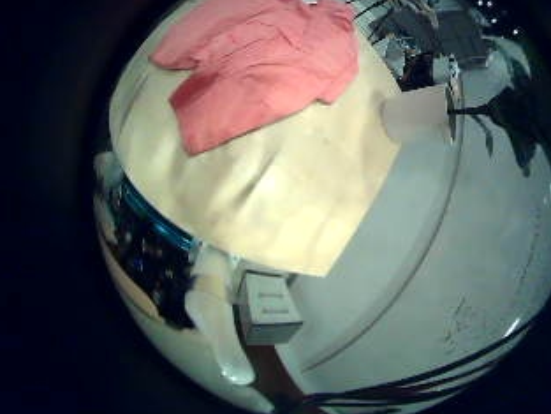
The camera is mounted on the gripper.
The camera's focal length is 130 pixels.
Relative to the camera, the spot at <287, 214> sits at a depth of 32.3 cm.
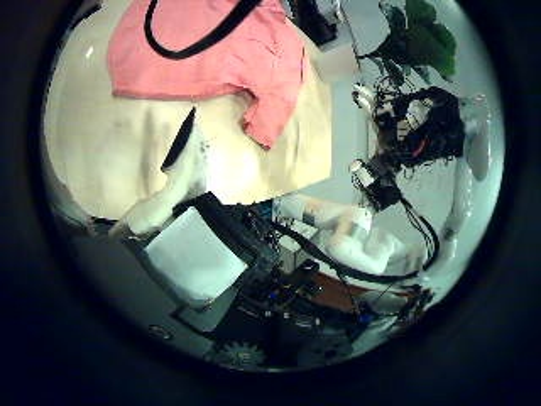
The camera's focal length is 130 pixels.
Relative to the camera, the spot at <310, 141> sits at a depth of 53.3 cm.
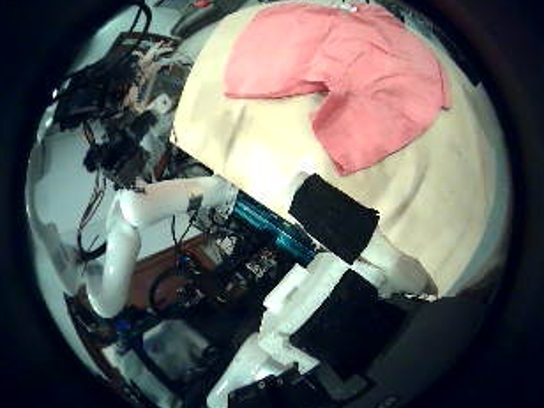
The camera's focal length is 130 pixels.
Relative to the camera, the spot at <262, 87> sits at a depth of 26.5 cm.
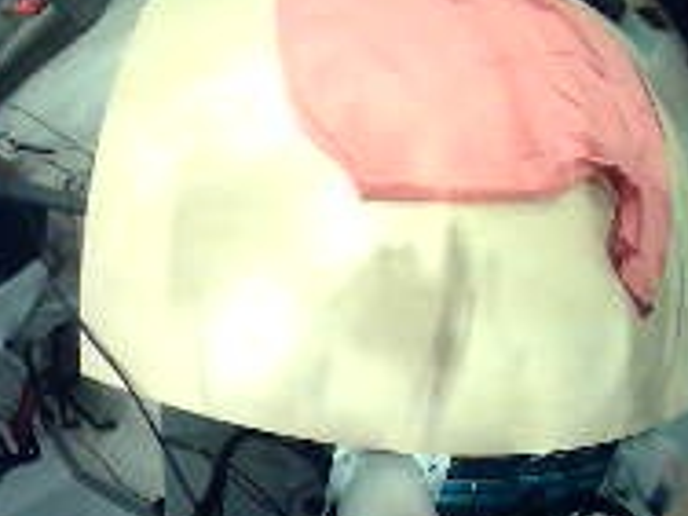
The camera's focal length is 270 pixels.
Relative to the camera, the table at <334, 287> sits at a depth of 25.4 cm.
